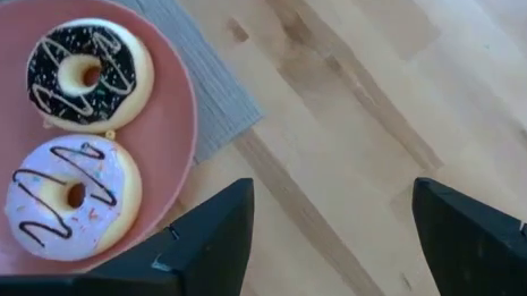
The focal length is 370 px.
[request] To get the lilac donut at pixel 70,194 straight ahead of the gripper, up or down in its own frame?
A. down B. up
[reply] A
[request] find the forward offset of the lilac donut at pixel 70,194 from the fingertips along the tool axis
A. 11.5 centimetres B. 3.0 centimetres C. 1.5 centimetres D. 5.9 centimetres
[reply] A
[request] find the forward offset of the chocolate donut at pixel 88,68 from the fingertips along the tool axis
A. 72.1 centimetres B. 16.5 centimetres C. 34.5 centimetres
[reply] B
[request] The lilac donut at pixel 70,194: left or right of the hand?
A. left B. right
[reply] A
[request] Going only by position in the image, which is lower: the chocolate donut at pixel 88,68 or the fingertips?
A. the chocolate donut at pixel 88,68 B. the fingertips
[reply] B
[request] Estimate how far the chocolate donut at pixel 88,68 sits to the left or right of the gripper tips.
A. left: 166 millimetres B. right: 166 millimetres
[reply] A
